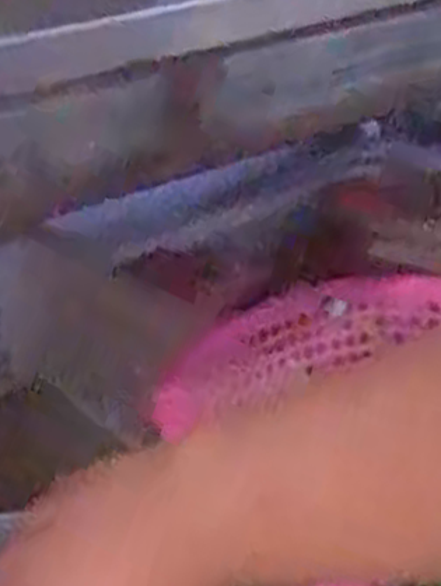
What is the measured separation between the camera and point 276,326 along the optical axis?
71.1cm

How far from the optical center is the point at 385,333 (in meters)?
0.73

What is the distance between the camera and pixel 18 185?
374 mm

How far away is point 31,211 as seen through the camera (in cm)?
38.3

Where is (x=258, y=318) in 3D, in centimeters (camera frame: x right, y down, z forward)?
(2.4, 1.5, 70.7)

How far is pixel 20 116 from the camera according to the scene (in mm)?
358

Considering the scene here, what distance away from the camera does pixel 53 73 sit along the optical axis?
1.164 feet

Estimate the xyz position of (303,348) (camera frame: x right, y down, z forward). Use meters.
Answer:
(0.053, 0.035, 0.718)

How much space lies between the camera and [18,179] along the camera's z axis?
372 mm

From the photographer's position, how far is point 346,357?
0.73 metres

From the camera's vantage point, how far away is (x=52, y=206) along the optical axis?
38.5 cm

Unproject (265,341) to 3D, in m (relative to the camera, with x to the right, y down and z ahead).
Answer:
(0.028, 0.031, 0.715)
